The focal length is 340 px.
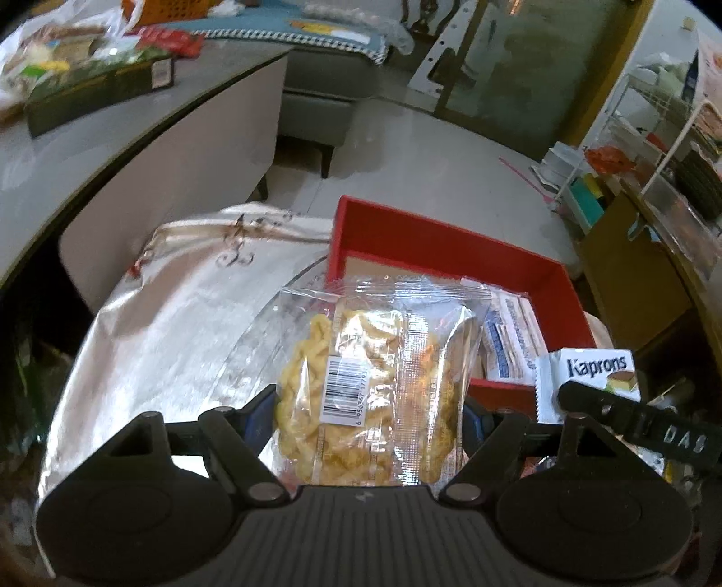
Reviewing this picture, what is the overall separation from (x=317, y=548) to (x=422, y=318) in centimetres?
10.3

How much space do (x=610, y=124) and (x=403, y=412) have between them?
56.02 inches

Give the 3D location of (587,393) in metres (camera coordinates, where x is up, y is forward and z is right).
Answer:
(-0.041, 0.141, 0.115)

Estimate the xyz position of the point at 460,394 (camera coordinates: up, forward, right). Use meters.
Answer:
(-0.032, 0.125, 0.038)

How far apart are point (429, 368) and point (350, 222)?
0.790 ft

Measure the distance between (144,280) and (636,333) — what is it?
883 millimetres

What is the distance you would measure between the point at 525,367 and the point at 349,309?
0.241 m

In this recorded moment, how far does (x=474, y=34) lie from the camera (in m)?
1.143

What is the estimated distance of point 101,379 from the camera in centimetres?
20.4

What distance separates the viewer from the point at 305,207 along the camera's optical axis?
821mm

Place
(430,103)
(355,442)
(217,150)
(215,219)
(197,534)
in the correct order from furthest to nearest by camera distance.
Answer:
(430,103) → (217,150) → (215,219) → (355,442) → (197,534)

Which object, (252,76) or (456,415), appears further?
(252,76)

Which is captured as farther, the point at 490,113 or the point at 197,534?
the point at 490,113

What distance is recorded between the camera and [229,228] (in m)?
0.323

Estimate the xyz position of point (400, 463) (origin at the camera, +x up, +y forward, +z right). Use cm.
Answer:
(-5.6, 11.7, 1.4)

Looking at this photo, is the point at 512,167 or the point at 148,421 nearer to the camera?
the point at 148,421

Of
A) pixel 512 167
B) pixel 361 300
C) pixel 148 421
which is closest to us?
pixel 148 421

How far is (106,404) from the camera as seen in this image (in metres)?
0.200

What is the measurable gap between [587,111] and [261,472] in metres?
1.944

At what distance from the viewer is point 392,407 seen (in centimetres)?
12.2

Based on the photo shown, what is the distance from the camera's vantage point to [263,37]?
21.20 inches

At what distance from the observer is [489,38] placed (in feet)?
3.926

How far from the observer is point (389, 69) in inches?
82.51
